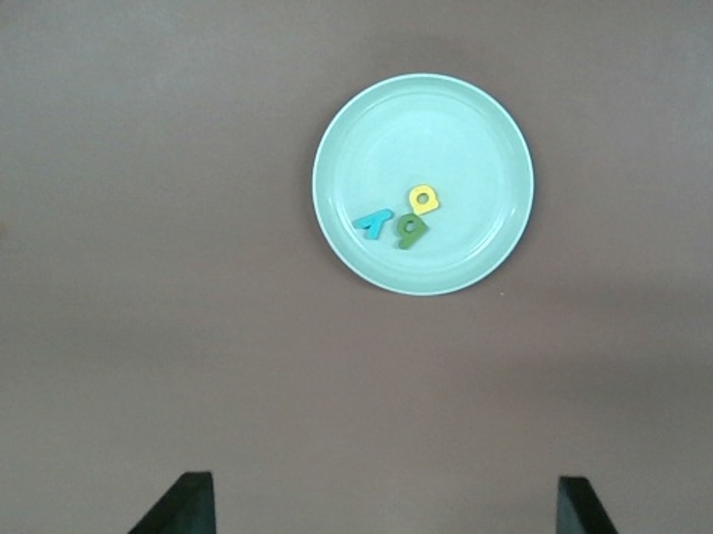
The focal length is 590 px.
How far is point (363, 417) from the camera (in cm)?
60.0
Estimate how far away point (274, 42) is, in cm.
51.9
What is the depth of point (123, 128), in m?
0.533
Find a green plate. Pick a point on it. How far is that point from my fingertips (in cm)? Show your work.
Where the fingertips would meet: at (391, 489), depth ≈ 16.4 cm
Green plate: at (443, 124), depth ≈ 53.1 cm
Forward = object depth - fingertip depth = 53.1 - 16.4 = 36.7 cm
Right of the fingertips ≈ 2.3 cm
Down from the fingertips ≈ -19.8 cm
Straight-line distance = √(forward² + right² + down²) = √(36.7² + 2.3² + (-19.8)²) = 41.8 cm
